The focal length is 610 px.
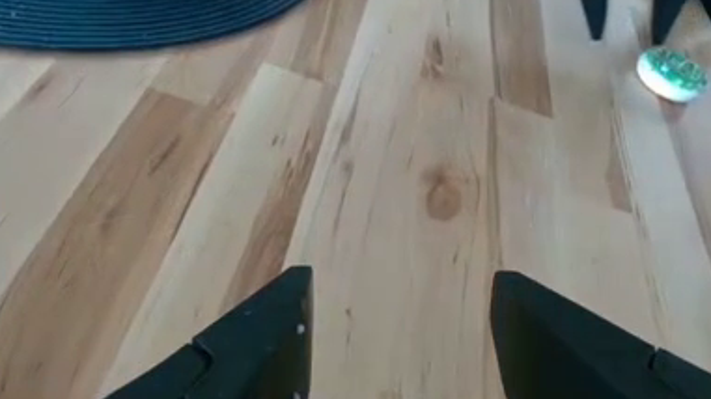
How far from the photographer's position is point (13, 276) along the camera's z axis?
0.704ft

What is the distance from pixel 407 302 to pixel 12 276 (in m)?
0.151

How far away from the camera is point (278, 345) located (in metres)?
0.075

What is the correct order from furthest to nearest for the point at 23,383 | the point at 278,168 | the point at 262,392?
1. the point at 278,168
2. the point at 23,383
3. the point at 262,392

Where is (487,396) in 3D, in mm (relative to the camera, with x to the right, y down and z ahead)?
(52, 77, 237)

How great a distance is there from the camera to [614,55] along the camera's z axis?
466 mm

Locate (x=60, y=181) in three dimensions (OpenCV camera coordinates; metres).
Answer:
(-0.120, -0.007, 0.246)

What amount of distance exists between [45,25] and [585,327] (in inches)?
12.11

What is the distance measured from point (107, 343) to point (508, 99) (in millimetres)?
275

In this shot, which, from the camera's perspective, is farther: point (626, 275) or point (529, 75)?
point (529, 75)

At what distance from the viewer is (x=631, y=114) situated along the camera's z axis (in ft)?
1.353

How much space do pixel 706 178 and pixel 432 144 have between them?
19.5cm

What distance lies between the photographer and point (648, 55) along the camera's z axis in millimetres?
453

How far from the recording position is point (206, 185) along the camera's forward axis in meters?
0.266

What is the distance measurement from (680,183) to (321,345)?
0.266 meters

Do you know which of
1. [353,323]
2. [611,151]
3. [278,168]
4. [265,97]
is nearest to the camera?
[353,323]

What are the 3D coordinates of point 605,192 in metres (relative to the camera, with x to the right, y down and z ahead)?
(0.144, -0.004, 0.345)

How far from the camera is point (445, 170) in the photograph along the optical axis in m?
0.318

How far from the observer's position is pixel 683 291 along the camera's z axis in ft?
1.013

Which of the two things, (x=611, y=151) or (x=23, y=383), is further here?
(x=611, y=151)

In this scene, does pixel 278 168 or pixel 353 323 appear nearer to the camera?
pixel 353 323

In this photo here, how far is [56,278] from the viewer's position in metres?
0.219

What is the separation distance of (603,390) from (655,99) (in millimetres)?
425
